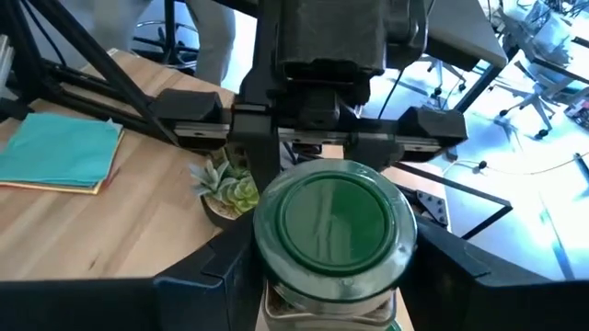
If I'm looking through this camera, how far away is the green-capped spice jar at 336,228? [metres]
Estimated at 0.078m.
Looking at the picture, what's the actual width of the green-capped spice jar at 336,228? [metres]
Around 0.041m, I'd say.
